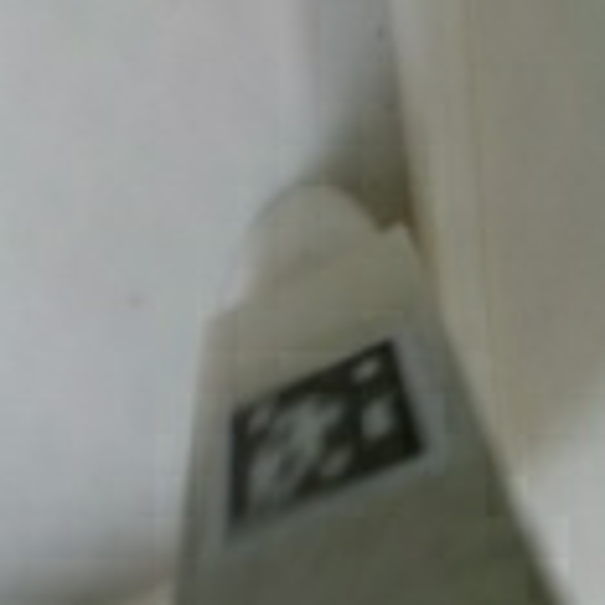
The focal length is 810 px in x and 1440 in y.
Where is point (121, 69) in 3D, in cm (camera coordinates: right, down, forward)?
(-3.0, -2.1, 13.7)

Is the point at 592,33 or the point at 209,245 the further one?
the point at 209,245

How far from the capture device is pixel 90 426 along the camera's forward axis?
14.7cm

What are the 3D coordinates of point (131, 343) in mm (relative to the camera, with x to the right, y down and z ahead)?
(-30, 4, 145)

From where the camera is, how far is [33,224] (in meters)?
0.141

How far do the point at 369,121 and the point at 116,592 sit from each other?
6.8 centimetres

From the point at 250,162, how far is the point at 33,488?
0.052 m

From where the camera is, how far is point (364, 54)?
138 millimetres

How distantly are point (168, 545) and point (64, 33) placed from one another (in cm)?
5.4

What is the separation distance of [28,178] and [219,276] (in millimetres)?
33

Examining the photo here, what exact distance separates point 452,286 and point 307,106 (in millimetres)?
34

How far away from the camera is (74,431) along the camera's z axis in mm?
147

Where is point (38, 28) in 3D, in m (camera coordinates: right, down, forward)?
(-0.042, -0.025, 0.135)

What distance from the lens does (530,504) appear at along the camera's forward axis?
0.125 meters

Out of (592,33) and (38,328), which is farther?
(38,328)

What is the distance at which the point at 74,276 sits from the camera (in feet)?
0.467

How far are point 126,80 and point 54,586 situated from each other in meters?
0.055

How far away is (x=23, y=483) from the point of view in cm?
14.8

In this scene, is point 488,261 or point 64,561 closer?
point 488,261

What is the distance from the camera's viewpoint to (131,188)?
14.0cm

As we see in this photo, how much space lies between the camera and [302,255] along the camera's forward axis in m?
0.131
